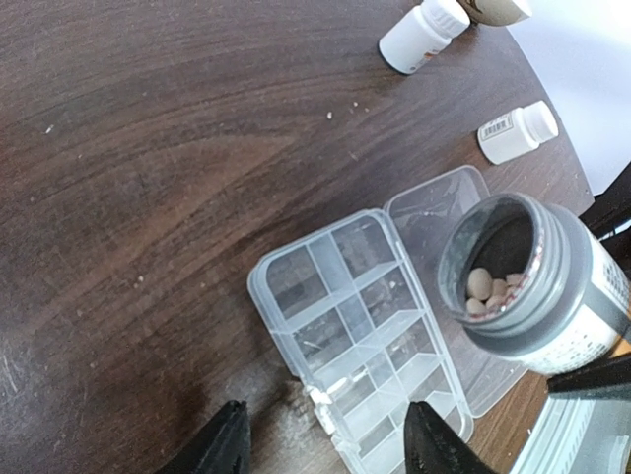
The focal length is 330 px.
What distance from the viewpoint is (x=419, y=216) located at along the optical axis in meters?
0.177

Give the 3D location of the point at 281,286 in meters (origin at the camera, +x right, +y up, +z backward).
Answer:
(-0.017, -0.015, -0.128)

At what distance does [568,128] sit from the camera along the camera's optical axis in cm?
43.3

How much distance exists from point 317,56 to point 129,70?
10.2cm

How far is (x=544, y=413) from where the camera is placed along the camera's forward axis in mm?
219

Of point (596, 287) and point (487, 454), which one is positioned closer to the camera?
point (596, 287)

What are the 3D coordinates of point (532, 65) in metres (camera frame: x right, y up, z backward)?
(0.332, 0.289, -0.403)

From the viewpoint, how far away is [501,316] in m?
0.076

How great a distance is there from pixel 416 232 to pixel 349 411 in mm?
97

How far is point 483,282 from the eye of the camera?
100 mm

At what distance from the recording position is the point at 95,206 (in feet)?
0.325

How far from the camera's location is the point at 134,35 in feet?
0.379

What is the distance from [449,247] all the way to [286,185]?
0.073m

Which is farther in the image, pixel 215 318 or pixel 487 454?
pixel 487 454

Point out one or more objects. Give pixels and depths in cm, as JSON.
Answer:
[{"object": "organiser box", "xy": [325, 296], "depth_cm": 13.6}, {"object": "table", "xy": [128, 198], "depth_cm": 10.6}, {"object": "lid", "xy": [434, 211], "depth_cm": 18.4}, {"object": "grey bottle", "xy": [537, 287], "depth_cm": 7.1}]

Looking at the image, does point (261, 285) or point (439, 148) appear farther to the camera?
point (439, 148)

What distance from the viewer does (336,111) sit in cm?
16.4

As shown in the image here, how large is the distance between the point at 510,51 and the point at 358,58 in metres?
0.327
